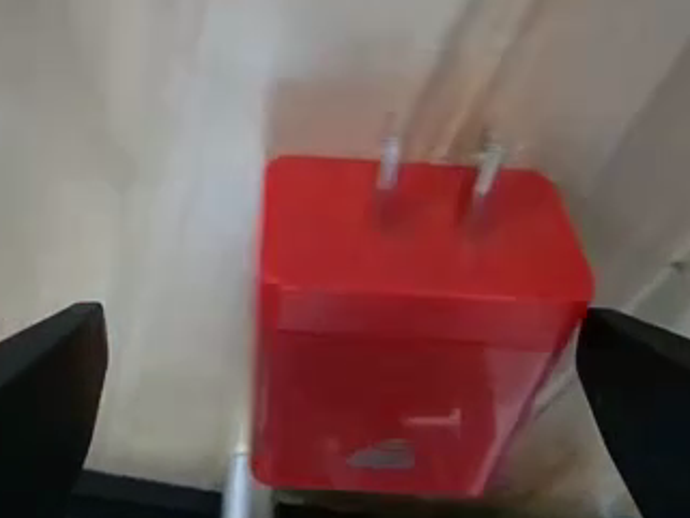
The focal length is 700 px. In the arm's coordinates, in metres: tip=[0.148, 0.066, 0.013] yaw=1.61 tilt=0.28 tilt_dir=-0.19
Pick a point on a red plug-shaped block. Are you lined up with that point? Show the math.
Red plug-shaped block: at (418, 342)
Spot straight below the gripper: (347, 352)
Gap right in the picture ≈ 0.010 m
Gap up in the picture ≈ 0.008 m
Picture right, in the arm's axes = (cos(yaw), sin(yaw)) = (cos(1.61), sin(1.61)) = (-0.039, 0.999)
Picture up, in the arm's axes = (-sin(yaw), cos(yaw)) = (-0.999, -0.039)
Move = gap right × picture right + gap up × picture up = 0.010 × (-0.039, 0.999) + 0.008 × (-0.999, -0.039) = (-0.008, 0.010) m
Target = tip + move = (0.148, 0.066) + (-0.008, 0.010) = (0.140, 0.076) m
Length of the move = √((-0.008)² + 0.010²) = 0.013 m
Lined up (within 0.02 m)? 0.013 < 0.02, so yes
